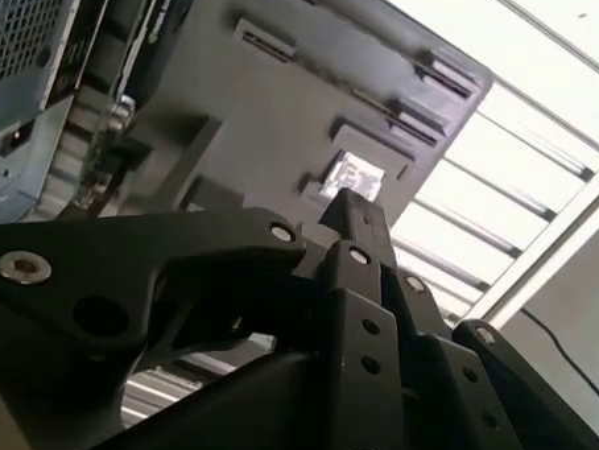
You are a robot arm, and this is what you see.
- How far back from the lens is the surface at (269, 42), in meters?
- around 0.307 m
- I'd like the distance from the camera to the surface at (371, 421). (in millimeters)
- around 69 mm
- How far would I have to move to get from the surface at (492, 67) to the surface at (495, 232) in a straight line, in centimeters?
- around 12.8 cm
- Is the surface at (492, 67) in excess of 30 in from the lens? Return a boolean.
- false
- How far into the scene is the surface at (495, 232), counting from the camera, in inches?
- around 15.5 in
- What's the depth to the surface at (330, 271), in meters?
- around 0.107 m
